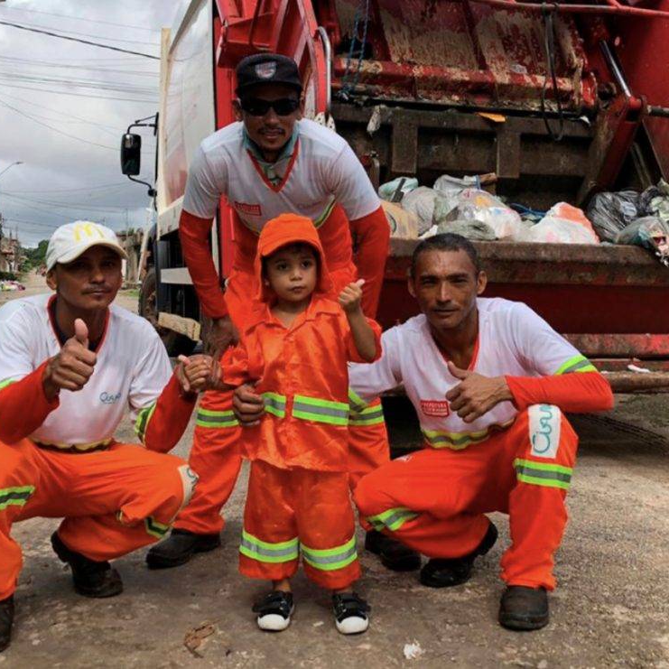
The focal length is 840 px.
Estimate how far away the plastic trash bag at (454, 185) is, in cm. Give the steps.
Endpoints: (434, 183), (480, 185)
Real size ≈ 23.7 cm
Size in pixels = sqrt((480 - 434)^2 + (185 - 183)^2) = 46 px
Depth = focal length * real size / size in pixels = 840 * 23.7 / 46 = 432.8 cm
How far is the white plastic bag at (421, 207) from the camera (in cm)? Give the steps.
Endpoints: (420, 186), (420, 235)
Real size ≈ 23.4 cm
Size in pixels = 235 - 186 = 49 px
Depth = focal length * real size / size in pixels = 840 * 23.4 / 49 = 401.1 cm
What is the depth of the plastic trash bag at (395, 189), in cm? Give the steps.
Endpoints: (380, 198), (417, 180)
Real size ≈ 20.2 cm
Size in pixels = sqrt((417 - 380)^2 + (198 - 180)^2) = 41 px
Depth = focal length * real size / size in pixels = 840 * 20.2 / 41 = 413.9 cm
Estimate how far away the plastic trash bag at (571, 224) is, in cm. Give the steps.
Endpoints: (537, 223), (591, 223)
Real size ≈ 25.6 cm
Size in pixels = 591 - 537 = 54 px
Depth = focal length * real size / size in pixels = 840 * 25.6 / 54 = 398.2 cm
